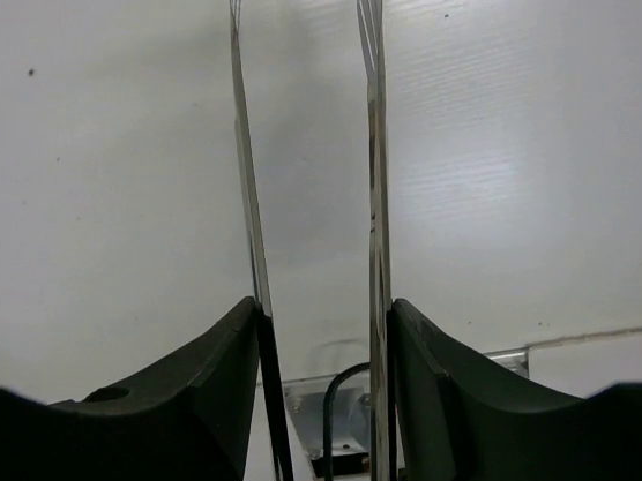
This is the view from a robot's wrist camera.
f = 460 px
does the point at column 400, row 336 sit further than 3 in away from the lens
yes
If I'm looking through this camera, how far away is the point at column 262, row 201 in inches?
about 12.4 in
Please compare the point at column 357, row 333 and the point at column 62, row 58 and say which is nearer to the camera.
the point at column 62, row 58
I'd like the distance from the camera to the point at column 516, row 480. (Unit: inches)
about 2.1 in
The point at column 137, row 155 is how far from the point at column 262, row 201 in inches?
about 3.5 in
